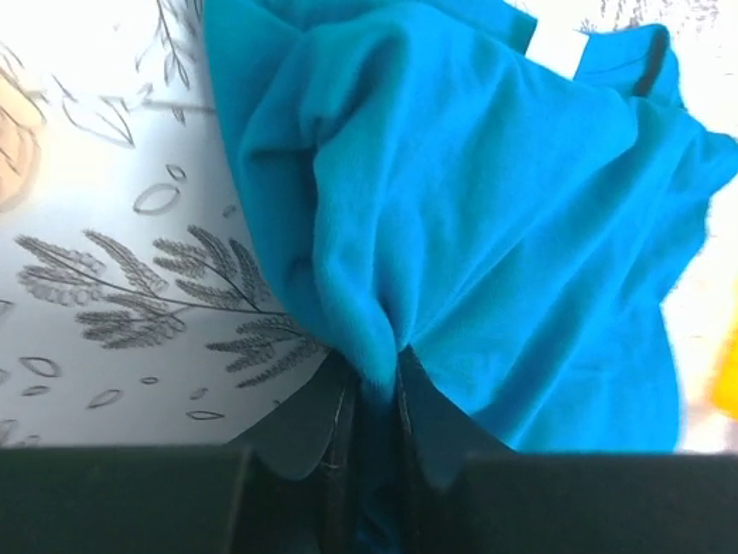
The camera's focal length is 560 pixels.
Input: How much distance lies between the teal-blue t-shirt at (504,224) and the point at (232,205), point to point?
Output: Roughly 77 mm in a straight line.
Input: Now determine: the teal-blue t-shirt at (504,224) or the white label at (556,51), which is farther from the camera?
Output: The more distant is the white label.
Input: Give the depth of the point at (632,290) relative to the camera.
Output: The depth is 239 mm.
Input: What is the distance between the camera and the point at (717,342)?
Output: 483 mm, roughly.
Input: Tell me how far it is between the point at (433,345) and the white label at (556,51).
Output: ~106 mm
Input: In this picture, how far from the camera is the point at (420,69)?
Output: Its depth is about 125 mm.
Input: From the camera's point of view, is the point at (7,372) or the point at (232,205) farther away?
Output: Farther: the point at (232,205)
